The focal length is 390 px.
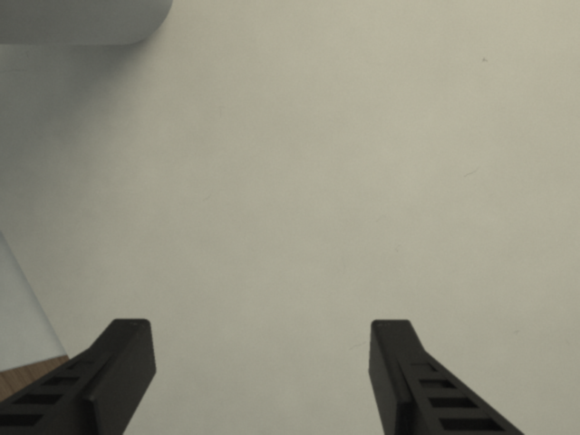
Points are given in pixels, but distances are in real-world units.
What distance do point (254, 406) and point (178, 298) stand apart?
3.16 inches

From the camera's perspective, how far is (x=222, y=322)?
0.698 ft

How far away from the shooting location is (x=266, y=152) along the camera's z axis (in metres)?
0.184

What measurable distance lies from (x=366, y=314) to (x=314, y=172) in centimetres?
8.2

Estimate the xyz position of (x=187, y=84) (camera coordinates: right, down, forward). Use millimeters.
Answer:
(-46, -60, 176)

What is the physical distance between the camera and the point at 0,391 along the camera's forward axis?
1225 mm

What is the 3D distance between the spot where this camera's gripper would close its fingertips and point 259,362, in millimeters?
132

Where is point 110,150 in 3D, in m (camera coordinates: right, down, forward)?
(-0.086, -0.032, 0.186)

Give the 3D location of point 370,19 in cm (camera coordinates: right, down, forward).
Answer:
(3.4, -8.4, 16.6)

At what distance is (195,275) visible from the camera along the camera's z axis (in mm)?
205

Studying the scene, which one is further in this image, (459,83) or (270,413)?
(270,413)

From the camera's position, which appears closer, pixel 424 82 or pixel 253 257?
pixel 424 82

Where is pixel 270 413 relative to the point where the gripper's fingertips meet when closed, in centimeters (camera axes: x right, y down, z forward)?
(-0.4, 8.3, 13.2)

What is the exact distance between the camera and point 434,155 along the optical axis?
0.182 metres

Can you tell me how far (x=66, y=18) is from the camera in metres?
0.101

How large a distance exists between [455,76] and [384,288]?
107 millimetres

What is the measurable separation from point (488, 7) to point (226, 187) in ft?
0.452

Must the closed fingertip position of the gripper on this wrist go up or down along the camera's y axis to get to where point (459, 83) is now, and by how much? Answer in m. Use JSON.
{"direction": "up", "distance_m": 0.091}

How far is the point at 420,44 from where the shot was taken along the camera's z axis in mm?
168

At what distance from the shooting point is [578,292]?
200mm

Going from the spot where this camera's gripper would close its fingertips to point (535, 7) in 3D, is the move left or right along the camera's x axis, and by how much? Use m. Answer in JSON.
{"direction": "right", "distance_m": 0.109}

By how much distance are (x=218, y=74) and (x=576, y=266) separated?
198 mm

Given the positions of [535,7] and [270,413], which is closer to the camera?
[535,7]

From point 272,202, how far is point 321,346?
0.086m

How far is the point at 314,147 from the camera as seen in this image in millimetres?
183
